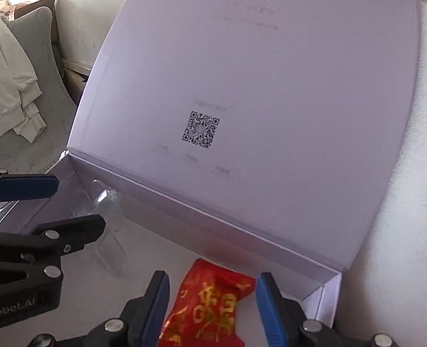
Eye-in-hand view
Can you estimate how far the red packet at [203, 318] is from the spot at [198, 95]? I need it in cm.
12.9
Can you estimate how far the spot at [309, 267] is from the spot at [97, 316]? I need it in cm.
14.8
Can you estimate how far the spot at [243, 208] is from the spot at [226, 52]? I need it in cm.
9.5
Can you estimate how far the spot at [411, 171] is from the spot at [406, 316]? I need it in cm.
7.8
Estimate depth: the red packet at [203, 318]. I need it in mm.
120
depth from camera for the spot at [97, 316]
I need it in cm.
14.1
